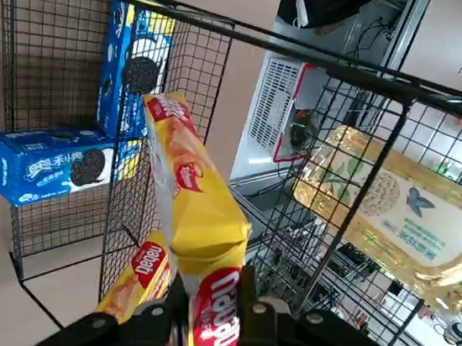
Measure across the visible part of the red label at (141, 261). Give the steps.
Physical size ≈ 3.1 cm
Endpoints: (134, 257), (156, 269)
Apparent size = sqrt((156 - 134)^2 + (269 - 257)^2) = 25 px
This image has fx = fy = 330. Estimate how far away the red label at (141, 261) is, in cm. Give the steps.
Distance = focal length * physical size / apparent size = 330 * 3.1 / 25 = 40.9 cm
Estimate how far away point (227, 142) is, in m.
0.678
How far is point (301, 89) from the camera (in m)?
1.470
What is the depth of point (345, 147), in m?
0.189
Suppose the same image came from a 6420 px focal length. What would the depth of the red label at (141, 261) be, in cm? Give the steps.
Distance = focal length * physical size / apparent size = 6420 * 3.1 / 25 = 796.1 cm
